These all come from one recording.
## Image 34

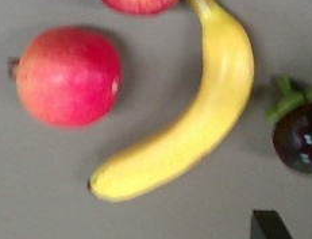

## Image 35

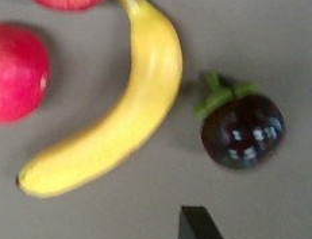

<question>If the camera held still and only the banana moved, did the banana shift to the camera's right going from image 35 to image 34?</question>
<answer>yes</answer>
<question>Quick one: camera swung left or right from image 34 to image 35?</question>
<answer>right</answer>
